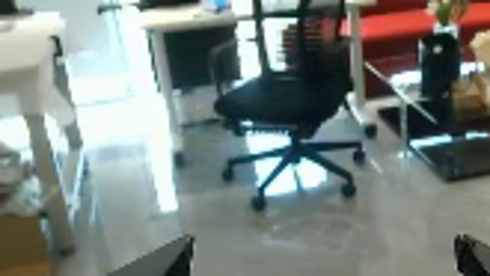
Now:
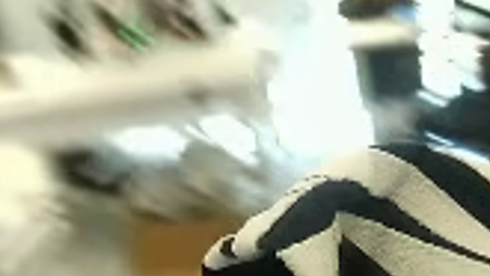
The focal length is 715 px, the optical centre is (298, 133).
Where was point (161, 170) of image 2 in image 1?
out of view
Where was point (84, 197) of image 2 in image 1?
out of view
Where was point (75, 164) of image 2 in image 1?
out of view
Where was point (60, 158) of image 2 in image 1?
out of view
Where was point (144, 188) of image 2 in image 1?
out of view
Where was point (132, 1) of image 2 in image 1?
out of view
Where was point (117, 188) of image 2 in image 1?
out of view
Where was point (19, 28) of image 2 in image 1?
out of view
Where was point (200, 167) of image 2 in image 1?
out of view
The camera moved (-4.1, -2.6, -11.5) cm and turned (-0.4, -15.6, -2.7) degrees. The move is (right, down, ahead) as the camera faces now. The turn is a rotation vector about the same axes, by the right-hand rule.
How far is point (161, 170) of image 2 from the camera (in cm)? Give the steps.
Same point in image 1: out of view, so can't triangulate
Estimated depth ≈ 178.5 cm
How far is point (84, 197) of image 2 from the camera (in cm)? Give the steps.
Same point in image 1: out of view, so can't triangulate
Estimated depth ≈ 186.8 cm
